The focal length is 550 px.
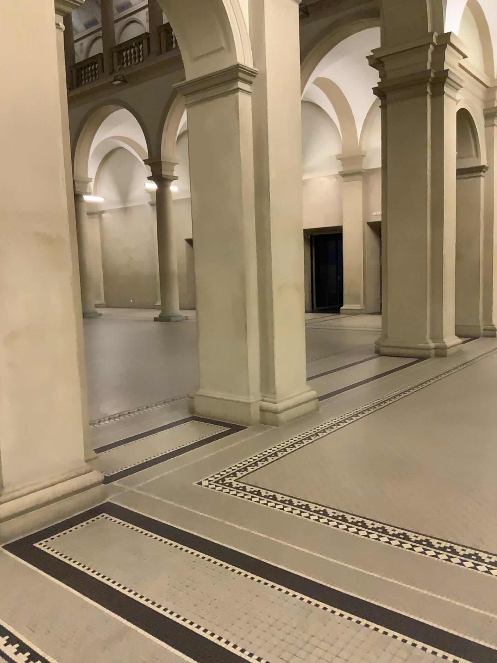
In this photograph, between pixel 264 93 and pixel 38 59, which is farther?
pixel 264 93

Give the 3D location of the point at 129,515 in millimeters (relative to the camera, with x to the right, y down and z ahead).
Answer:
(-706, 1143, 3299)

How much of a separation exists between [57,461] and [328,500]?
1.69 metres

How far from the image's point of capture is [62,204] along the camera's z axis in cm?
333

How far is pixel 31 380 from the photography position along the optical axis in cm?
323

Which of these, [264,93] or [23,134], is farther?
[264,93]

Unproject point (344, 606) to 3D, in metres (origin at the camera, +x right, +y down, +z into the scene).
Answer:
(0.41, 1.21, 2.36)

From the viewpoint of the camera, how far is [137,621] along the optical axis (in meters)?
2.30

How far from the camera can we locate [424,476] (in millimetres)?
3736

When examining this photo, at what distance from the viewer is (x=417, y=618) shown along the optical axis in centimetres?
226

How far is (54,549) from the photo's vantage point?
2916 mm

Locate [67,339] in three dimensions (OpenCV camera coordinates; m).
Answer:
(-1.11, 0.09, 3.39)

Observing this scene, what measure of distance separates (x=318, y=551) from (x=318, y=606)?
17.7 inches

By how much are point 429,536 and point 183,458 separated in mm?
1968

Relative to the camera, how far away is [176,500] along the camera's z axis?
350 centimetres

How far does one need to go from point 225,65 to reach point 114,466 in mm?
3540

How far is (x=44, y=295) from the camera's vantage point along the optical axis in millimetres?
3260

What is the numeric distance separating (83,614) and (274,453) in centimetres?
216

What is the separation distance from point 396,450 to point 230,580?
209cm

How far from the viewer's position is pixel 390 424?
16.1 feet
